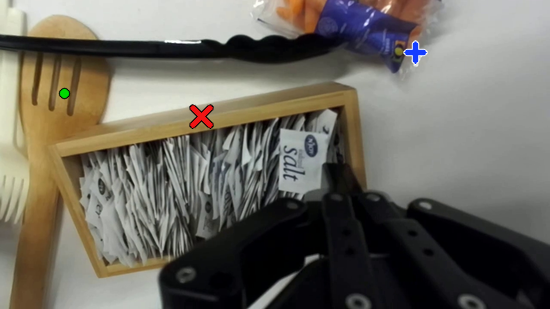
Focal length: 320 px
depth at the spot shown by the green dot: 21 centimetres.
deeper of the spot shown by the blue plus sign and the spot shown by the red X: The spot shown by the blue plus sign.
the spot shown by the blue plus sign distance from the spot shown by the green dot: 24 centimetres.
